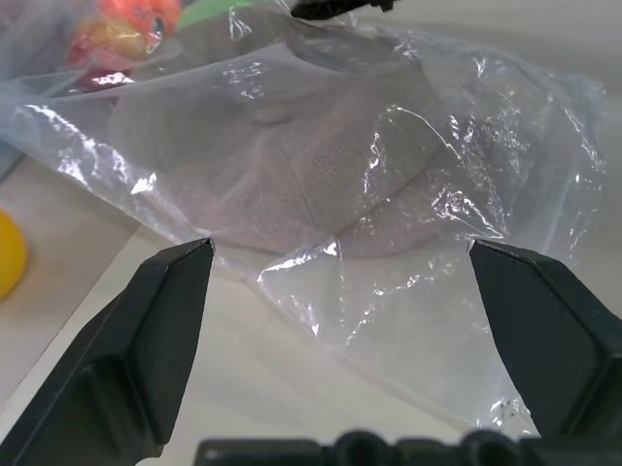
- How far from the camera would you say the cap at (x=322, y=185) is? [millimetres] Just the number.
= 184
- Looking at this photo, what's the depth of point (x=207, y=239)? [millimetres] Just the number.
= 98
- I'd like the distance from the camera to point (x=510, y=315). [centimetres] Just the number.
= 8.3
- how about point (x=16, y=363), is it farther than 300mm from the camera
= No.
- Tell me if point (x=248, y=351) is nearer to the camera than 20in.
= Yes.
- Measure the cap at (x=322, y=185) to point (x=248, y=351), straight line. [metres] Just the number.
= 0.083
